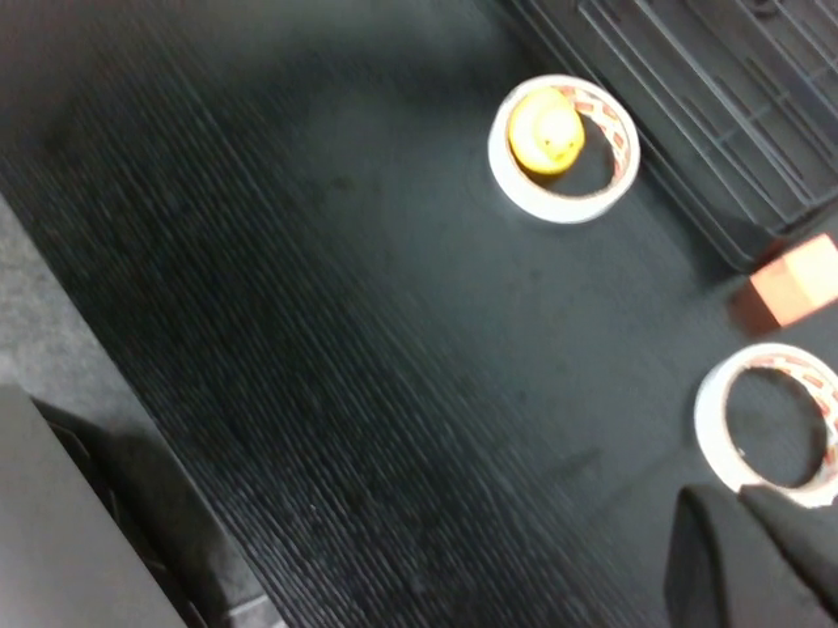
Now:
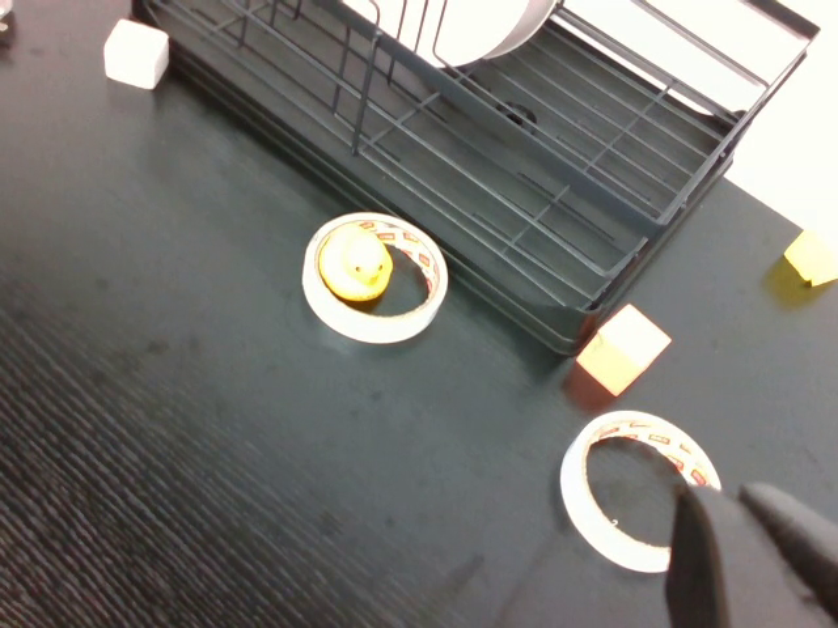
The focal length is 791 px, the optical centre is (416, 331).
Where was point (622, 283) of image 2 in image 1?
[824, 210]
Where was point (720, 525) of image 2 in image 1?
on the gripper
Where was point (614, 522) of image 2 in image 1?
[740, 452]
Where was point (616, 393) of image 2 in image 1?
[781, 323]
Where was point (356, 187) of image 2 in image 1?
[566, 45]
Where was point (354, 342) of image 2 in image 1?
[526, 215]
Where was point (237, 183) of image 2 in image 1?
[447, 21]
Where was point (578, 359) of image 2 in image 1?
[752, 278]
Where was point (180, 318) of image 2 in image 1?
[367, 158]
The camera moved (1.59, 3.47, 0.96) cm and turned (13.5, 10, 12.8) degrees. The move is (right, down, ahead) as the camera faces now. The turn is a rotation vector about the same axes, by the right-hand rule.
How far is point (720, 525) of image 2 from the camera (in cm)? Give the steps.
In image 1: it moves with the camera, so can't triangulate
Depth ~ 10.1 cm
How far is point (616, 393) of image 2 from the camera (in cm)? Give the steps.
In image 1: (781, 323)
Lens distortion: small
With the camera's turn undone = (781, 323) rotated by (-13.5, -10, -12.8) degrees = (639, 443)
Parallax in y = 443 - 393 = 50 px
Pixels from centre = 443 - 331 = 112 px
Depth = (focal length * move down - pixels from centre * move ahead) / parallax = (791 * 3.47 - 112 * 0.96) / 50 = (2744.77 - 107.52) / 50 = 2637.25 / 50 = 52.7 cm
